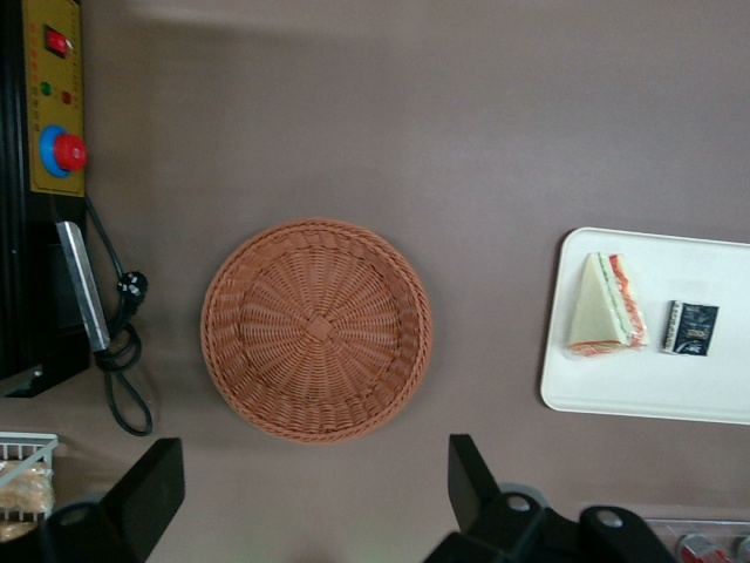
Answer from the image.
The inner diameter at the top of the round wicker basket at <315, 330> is 28 cm.
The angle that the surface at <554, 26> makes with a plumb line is 90°.
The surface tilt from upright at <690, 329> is 84°.
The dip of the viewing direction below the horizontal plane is 82°.
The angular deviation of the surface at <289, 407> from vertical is 52°.
